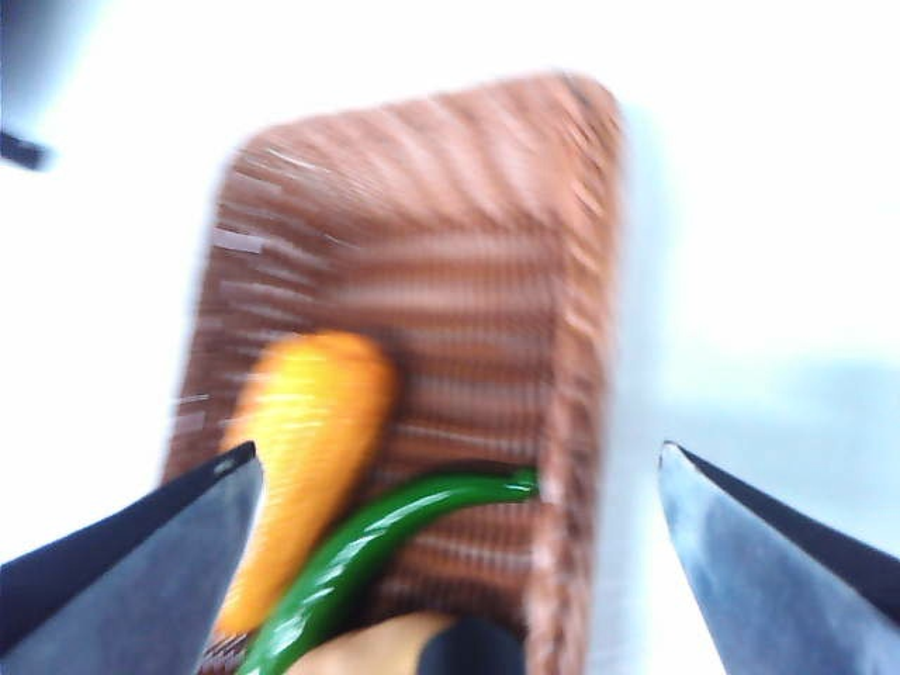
Q: Which way is the basket seen at 439,225 from the hand, and how far along each of the hand's axes (inches)? A rough figure will do. Reply in plain English.
A: That's 0 inches to the left, 1 inch up and 7 inches forward.
Q: Is the orange corn seen at 317,397 left or right of the robot hand? Reply in plain English.
A: Pretty sure it's left.
Q: How far is the orange corn seen at 317,397 in front of your fingers, counting only the direction they point (inches)? A rough figure will do. Reply in plain English.
A: The orange corn seen at 317,397: 5 inches.
